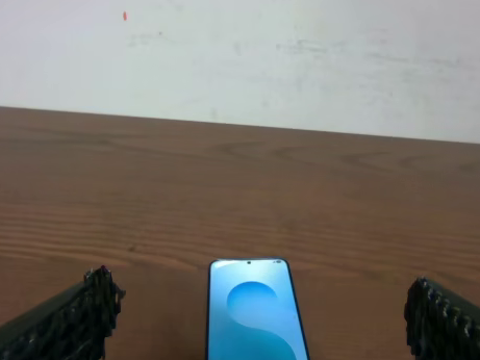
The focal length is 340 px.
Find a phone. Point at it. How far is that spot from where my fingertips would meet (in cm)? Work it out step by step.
Where the fingertips would meet: pixel (258, 297), depth ≈ 9.5 cm
Phone: pixel (255, 336), depth ≈ 25.4 cm
Forward = object depth − fingertip depth = 25.4 − 9.5 = 15.9 cm
Right of the fingertips ≈ -0.4 cm
Down from the fingertips ≈ 8.6 cm
Distance = √(forward² + right² + down²) = √(15.9² + (-0.4)² + 8.6²) = 18.1 cm
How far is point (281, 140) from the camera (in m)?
0.568
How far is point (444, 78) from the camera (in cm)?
58.1
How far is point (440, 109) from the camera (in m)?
0.610
